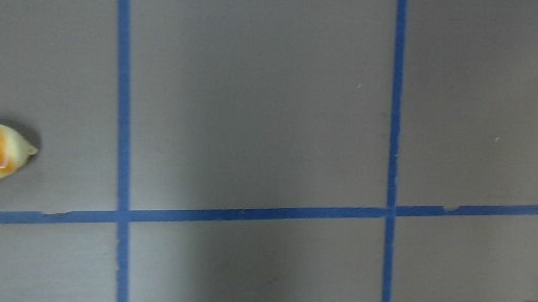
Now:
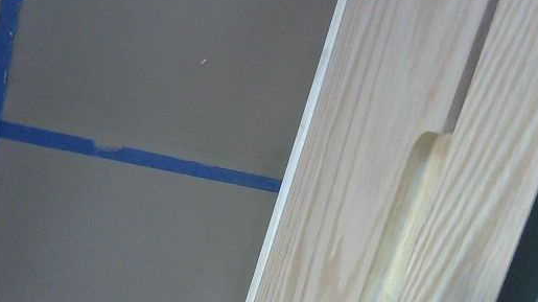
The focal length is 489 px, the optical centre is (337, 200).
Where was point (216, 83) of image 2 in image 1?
[506, 149]
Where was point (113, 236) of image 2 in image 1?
[461, 264]
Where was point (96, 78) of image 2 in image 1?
[440, 166]
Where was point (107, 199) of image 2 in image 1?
[455, 240]
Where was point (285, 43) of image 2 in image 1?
out of view
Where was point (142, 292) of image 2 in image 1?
[483, 298]
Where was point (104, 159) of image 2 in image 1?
[450, 214]
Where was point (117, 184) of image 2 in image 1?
[459, 229]
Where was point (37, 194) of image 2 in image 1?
[418, 245]
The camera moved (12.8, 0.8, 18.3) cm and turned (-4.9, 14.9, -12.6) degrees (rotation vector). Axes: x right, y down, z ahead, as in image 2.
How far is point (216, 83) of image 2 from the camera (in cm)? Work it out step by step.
Same point in image 1: (506, 149)
Lens distortion: small
With the camera's turn undone = (506, 149) rotated by (4.9, -14.9, 12.6) degrees = (385, 133)
Parallax in x = 385 - 216 = 169 px
Pixels from centre = 385 - 337 = 48 px
Depth = (focal length * move right - pixels from centre * move ahead) / parallax = (489 * 12.8 - 48 * 18.3) / 169 = (6259.2 - 878.4) / 169 = 5380.8 / 169 = 31.8 cm
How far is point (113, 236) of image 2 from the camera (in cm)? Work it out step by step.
Same point in image 1: (461, 264)
Lens distortion: small
With the camera's turn undone = (461, 264) rotated by (4.9, -14.9, 12.6) degrees = (320, 232)
Parallax in x = 320 - 113 = 207 px
Pixels from centre = 320 - 337 = -17 px
Depth = (focal length * move right - pixels from centre * move ahead) / parallax = (489 * 12.8 - (-17) * 18.3) / 207 = (6259.2 - (-311.1)) / 207 = 6570.3 / 207 = 31.7 cm
